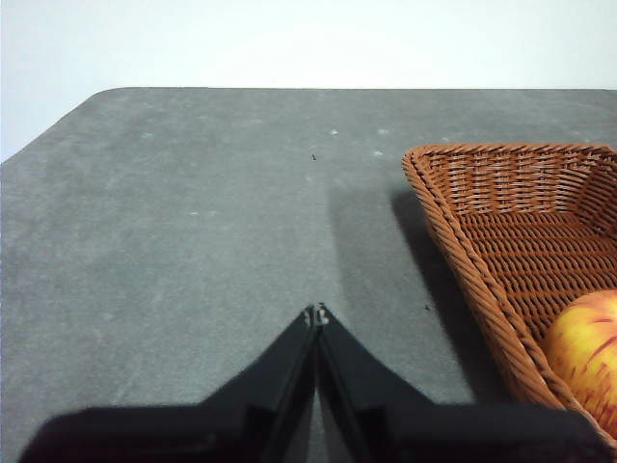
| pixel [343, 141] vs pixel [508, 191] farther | pixel [343, 141] |
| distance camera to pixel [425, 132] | 22.5 inches |
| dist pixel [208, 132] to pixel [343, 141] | 6.8 inches |
